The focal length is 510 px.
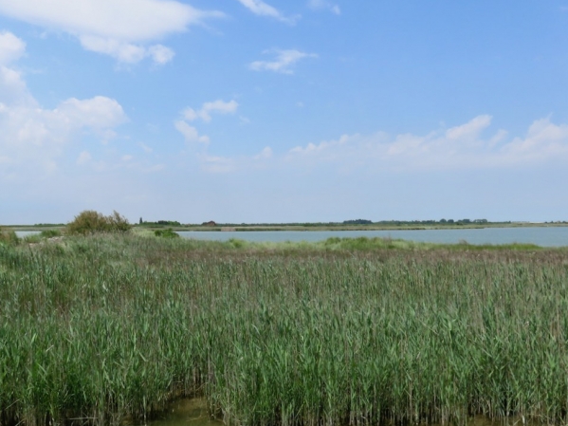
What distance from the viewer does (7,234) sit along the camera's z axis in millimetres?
16519

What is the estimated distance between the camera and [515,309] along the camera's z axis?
6.36 meters

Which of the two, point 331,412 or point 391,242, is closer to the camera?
point 331,412

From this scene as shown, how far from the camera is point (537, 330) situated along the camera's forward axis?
5.50 m

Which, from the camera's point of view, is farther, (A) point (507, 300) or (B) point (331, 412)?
(A) point (507, 300)

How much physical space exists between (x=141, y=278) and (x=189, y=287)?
1.00 meters

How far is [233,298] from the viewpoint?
7.24m

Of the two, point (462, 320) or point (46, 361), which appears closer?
point (46, 361)

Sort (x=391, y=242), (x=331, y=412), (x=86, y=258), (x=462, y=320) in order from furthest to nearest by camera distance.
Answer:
1. (x=391, y=242)
2. (x=86, y=258)
3. (x=462, y=320)
4. (x=331, y=412)

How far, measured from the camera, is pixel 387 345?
4944mm

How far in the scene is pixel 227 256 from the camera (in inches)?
582

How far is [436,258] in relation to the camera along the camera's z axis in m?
13.1

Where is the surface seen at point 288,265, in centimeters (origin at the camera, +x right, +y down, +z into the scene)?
(10, 116, 1129)

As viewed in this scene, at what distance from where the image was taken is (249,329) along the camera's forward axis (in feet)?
18.5

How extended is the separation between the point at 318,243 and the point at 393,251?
841 centimetres

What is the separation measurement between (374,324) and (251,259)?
278 inches

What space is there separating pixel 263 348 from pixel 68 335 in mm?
2124

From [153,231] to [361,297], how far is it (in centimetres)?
2581

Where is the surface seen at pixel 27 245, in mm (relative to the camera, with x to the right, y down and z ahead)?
(-6712, 850, 13082)

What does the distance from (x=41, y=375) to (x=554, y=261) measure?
12.2m

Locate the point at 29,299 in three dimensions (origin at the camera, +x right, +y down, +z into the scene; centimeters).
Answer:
(-384, 131, 752)

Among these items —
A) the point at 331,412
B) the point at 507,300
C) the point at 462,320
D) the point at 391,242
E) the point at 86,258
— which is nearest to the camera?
the point at 331,412

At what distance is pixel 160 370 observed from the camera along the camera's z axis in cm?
499
